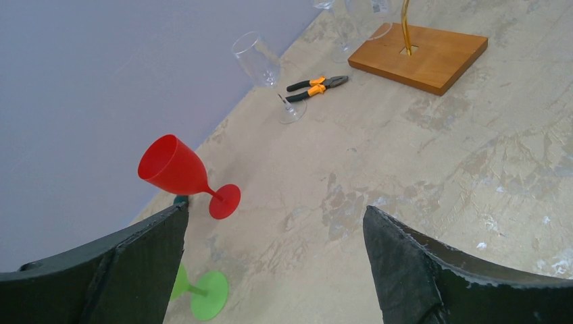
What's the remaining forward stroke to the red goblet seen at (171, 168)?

19.9 centimetres

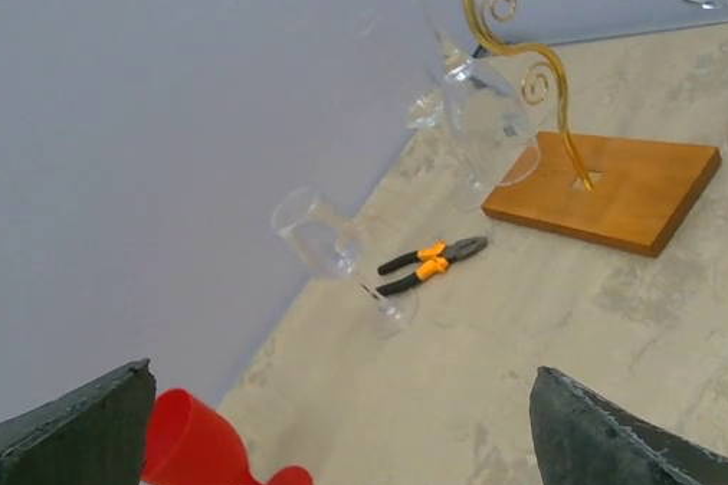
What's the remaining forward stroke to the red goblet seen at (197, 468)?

14.4 centimetres

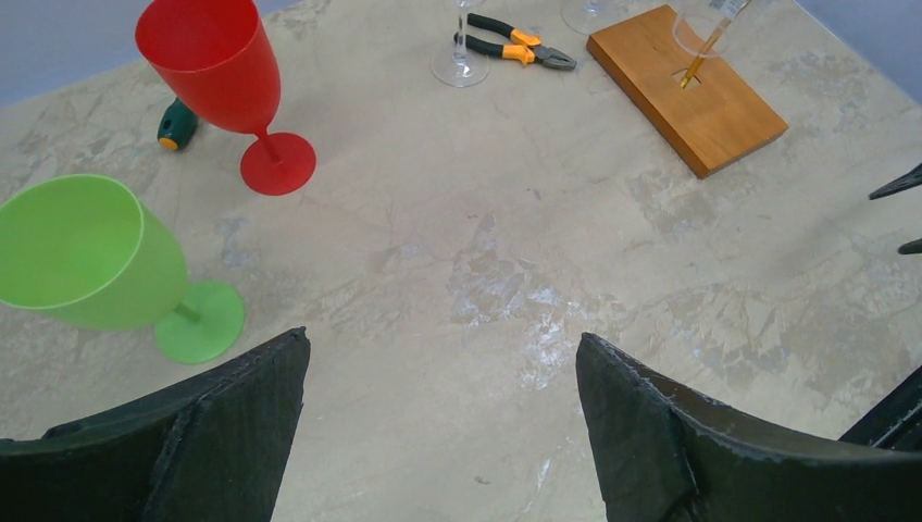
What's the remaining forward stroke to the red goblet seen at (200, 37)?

27.9 centimetres

